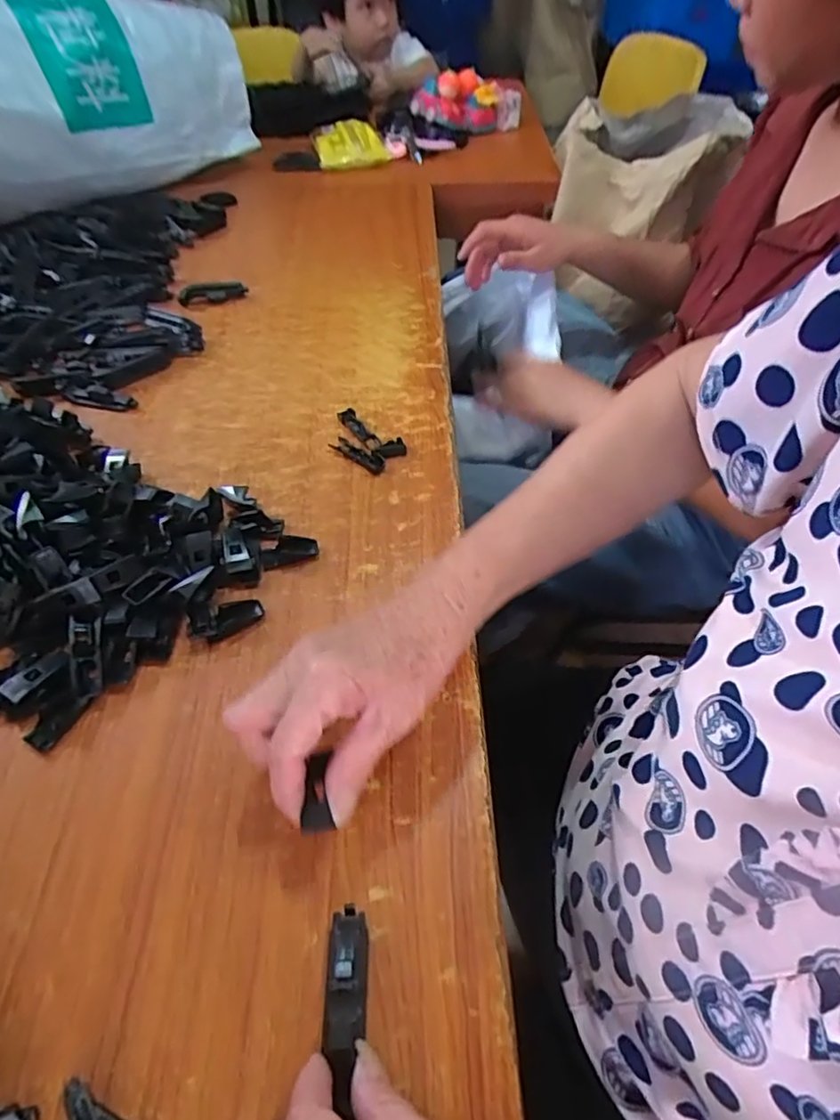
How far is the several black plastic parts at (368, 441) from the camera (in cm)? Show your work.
Endpoints: (337, 413), (406, 455)
True span ≈ 7.1 cm
Span in the image = √((406 − 337)² + (455 − 413)²) = 81 px
Focal length ≈ 610 px
Depth = focal length × true span ÷ span in the image = 610 × 7.1 ÷ 81 = 53.5 cm
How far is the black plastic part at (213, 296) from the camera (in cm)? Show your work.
Endpoints: (177, 297), (249, 290)
True span ≈ 8.0 cm
Span in the image = √((249 − 177)² + (297 − 290)²) = 72 px
Depth = focal length × true span ÷ span in the image = 610 × 8.0 ÷ 72 = 67.8 cm
